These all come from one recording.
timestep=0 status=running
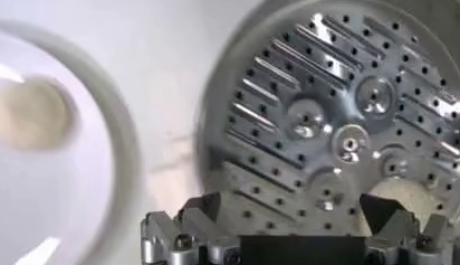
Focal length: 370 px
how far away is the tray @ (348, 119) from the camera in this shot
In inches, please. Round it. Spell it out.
fourteen inches
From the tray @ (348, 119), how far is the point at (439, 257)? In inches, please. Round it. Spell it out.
nine inches
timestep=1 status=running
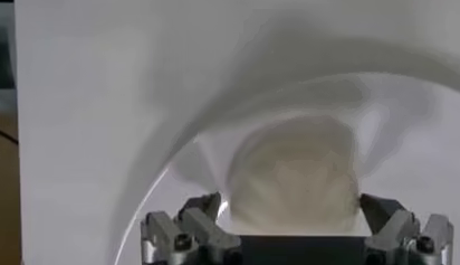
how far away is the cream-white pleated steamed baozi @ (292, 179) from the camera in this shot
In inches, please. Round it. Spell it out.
nine inches
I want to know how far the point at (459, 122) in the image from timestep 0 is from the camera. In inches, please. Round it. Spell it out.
fourteen inches
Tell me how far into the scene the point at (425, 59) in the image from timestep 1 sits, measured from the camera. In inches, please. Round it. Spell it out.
nine inches
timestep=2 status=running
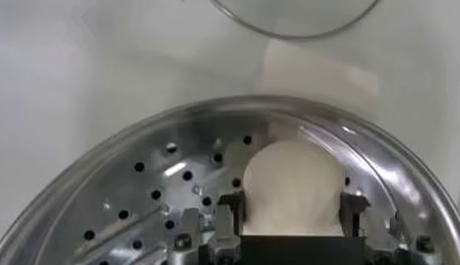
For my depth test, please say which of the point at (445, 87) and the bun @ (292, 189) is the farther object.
the point at (445, 87)
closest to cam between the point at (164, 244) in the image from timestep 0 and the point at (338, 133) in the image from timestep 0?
the point at (164, 244) in the image from timestep 0
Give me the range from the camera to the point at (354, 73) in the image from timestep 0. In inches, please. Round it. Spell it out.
fourteen inches
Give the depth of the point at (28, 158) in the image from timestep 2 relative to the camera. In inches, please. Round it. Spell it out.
sixteen inches
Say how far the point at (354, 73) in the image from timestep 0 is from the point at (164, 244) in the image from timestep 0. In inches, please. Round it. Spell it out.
ten inches
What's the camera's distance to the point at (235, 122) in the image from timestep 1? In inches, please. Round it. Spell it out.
nine inches
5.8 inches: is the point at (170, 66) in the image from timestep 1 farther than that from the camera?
yep
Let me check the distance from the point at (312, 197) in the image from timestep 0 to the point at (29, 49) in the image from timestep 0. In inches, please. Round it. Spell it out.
fourteen inches
